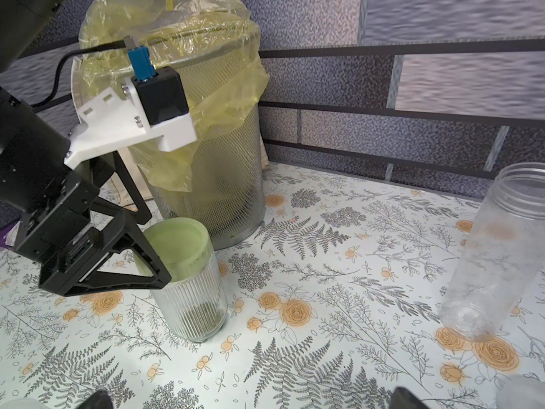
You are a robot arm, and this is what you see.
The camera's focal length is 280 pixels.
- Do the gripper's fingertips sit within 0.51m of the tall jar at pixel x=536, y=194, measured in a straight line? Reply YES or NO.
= YES.
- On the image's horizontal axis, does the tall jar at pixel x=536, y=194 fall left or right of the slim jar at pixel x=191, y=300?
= right
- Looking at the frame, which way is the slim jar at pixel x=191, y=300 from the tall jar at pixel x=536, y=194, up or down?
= down
